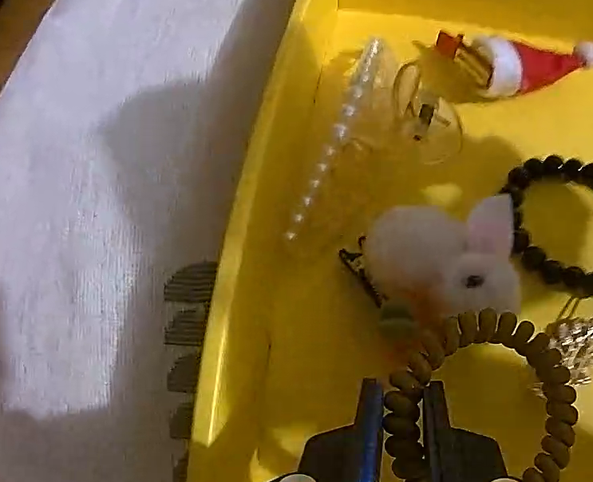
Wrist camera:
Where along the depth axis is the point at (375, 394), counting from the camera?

0.112 metres

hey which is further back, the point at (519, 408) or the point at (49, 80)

The point at (49, 80)

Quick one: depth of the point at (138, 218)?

0.194 metres

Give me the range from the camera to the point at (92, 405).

0.170 metres

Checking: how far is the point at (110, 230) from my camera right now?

0.194 metres

